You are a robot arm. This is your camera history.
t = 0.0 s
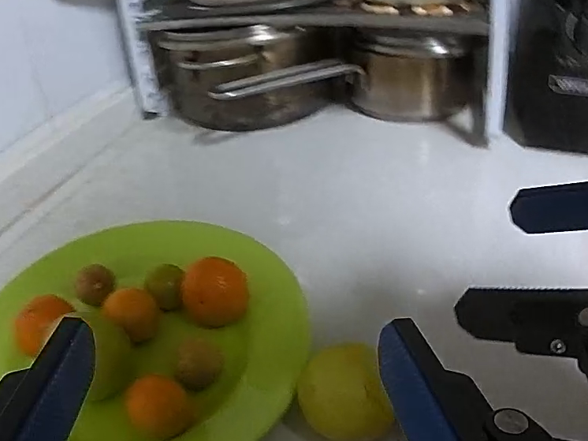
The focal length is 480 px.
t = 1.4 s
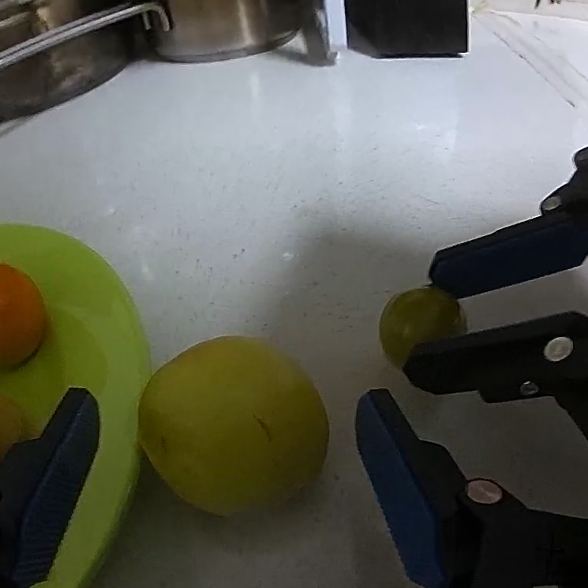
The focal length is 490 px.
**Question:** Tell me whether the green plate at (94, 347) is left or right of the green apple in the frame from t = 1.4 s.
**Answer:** left

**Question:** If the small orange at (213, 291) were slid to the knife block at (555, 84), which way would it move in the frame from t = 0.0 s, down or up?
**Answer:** up

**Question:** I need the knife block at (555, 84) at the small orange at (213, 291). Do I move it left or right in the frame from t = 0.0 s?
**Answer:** left

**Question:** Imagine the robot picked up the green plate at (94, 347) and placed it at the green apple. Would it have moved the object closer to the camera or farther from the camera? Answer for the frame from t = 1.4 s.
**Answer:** closer

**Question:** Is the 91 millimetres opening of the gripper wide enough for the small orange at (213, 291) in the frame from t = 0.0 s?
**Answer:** yep

